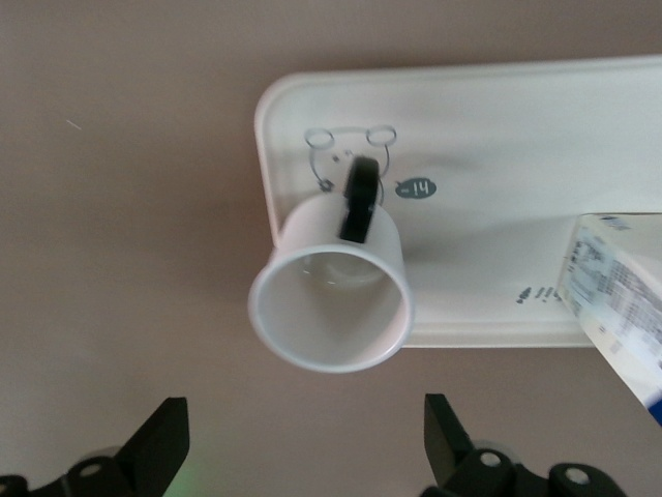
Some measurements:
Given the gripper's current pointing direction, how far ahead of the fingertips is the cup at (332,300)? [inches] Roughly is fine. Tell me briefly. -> Roughly 6in.
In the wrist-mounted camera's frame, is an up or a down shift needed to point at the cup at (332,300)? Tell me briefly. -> Go up.
